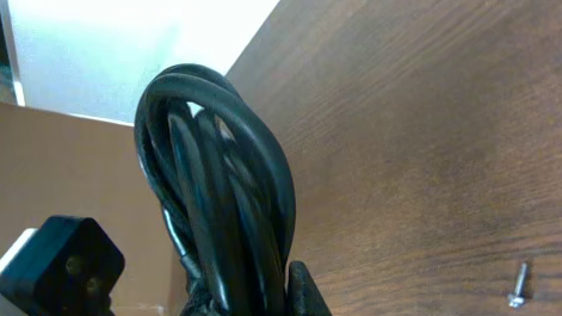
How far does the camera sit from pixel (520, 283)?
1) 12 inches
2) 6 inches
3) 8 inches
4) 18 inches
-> 3
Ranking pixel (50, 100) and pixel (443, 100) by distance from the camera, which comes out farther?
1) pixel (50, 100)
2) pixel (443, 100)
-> 1
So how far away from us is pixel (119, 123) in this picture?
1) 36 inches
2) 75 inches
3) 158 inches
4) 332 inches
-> 1
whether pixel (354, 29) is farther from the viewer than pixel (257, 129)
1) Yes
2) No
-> 1
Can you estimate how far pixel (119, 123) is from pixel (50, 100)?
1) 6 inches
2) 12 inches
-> 1
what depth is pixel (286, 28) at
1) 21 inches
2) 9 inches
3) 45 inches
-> 1
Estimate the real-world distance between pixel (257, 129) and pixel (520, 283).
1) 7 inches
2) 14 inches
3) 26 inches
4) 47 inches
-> 1
